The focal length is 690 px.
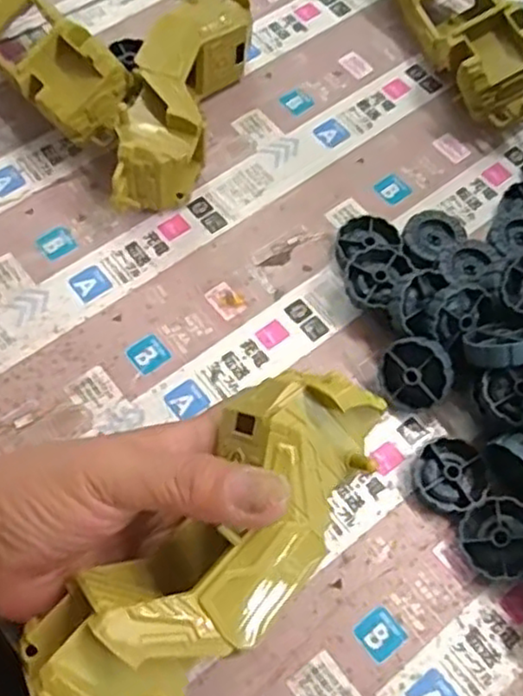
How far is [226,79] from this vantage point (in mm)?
478

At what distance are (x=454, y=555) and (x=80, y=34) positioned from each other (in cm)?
35.9

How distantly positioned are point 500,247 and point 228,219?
0.544 feet

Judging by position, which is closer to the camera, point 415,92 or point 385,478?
point 385,478

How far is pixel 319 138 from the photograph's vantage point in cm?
46.9

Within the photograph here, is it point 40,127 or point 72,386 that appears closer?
point 72,386

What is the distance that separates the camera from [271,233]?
1.418 ft

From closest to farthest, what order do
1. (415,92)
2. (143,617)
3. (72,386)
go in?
1. (143,617)
2. (72,386)
3. (415,92)

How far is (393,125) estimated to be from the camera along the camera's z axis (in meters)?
0.47

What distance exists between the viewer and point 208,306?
1.338 feet

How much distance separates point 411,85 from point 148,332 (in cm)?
26.4

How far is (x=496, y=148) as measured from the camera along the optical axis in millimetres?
467

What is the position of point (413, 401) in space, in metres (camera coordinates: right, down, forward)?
(0.081, 0.029, 0.367)

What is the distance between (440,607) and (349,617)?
0.148 feet

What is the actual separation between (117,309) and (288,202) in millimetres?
129

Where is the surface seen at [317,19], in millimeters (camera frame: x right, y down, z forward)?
(42, -243, 521)

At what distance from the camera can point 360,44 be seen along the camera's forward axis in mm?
510

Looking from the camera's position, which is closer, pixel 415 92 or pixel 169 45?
pixel 169 45

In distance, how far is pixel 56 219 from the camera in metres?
0.43

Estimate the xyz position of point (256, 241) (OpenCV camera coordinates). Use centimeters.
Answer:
(-0.3, -6.6, 42.9)

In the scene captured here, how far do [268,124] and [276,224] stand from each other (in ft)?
0.27

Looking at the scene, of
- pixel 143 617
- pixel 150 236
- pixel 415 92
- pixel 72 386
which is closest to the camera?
pixel 143 617

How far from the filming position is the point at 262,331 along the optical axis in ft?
1.32
